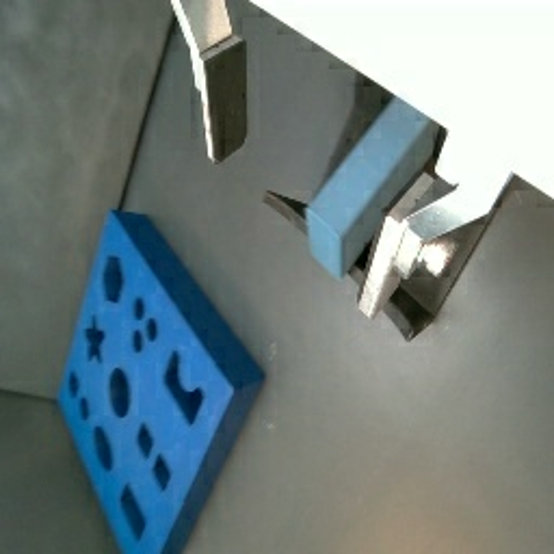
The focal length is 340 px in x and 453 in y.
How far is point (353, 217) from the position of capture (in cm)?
18.9

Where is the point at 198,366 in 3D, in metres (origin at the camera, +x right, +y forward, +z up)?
(-0.067, 0.313, -0.061)

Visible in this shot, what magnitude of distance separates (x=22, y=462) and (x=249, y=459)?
35.7cm

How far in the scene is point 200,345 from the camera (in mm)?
310

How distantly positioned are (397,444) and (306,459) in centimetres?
8.4

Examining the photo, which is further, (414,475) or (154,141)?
(154,141)

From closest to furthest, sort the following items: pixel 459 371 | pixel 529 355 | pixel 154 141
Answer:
pixel 529 355
pixel 459 371
pixel 154 141

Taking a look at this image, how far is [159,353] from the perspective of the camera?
34.3 centimetres

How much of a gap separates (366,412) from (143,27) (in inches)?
15.46

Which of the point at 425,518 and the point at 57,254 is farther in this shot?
the point at 57,254

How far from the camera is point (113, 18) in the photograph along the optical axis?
381 millimetres

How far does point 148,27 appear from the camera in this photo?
390 mm

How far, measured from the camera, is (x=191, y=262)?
1.271 feet

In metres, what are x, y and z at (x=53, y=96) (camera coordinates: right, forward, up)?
(-0.258, 0.398, 0.163)

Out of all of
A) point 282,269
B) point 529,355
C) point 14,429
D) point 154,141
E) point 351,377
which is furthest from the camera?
point 14,429

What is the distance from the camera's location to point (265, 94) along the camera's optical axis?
0.329 m

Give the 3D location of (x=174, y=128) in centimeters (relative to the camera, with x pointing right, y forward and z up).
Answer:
(-11.4, 40.1, 13.4)

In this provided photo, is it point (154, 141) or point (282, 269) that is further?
point (154, 141)

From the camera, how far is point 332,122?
290mm

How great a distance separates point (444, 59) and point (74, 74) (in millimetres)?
446

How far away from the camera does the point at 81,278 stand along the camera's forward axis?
479 mm

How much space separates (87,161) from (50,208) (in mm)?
71

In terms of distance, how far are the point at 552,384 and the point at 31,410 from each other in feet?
2.086
